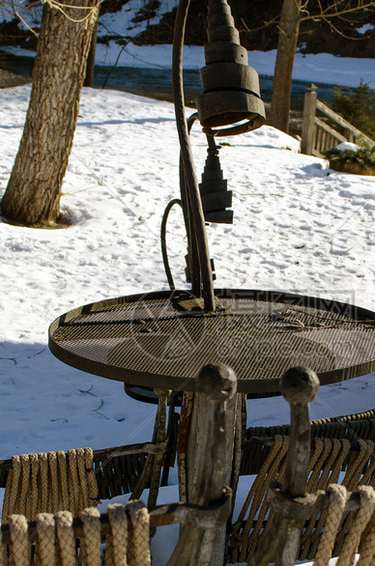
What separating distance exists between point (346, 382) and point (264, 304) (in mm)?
2757

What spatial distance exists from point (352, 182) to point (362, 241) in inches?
91.6

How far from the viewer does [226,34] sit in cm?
269

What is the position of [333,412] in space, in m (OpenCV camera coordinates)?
(0.93, 0.82, 5.50)

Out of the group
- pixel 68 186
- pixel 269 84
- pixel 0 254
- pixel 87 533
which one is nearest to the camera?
pixel 87 533

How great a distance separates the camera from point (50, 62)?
8.29 m

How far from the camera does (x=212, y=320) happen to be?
10.4ft

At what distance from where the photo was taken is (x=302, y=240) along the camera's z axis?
8.87m

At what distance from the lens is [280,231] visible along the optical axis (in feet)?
29.9

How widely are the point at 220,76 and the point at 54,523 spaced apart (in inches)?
59.1

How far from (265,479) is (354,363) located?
0.67 m

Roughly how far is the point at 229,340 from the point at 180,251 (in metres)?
5.36

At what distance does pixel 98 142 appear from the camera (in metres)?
11.9

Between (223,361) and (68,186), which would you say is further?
(68,186)

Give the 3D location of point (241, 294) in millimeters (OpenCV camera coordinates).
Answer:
(233, 49, 3798)

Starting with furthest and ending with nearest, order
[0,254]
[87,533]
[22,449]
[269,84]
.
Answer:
[269,84] > [0,254] > [22,449] > [87,533]

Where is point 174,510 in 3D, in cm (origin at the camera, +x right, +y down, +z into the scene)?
(-2, 43, 165)

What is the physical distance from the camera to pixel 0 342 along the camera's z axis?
6245 mm

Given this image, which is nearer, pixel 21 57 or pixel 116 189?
pixel 116 189

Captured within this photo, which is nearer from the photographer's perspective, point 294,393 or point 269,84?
point 294,393

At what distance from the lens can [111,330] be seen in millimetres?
3137

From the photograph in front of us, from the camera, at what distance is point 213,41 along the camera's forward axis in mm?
2698

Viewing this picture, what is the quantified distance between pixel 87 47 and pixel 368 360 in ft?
21.2
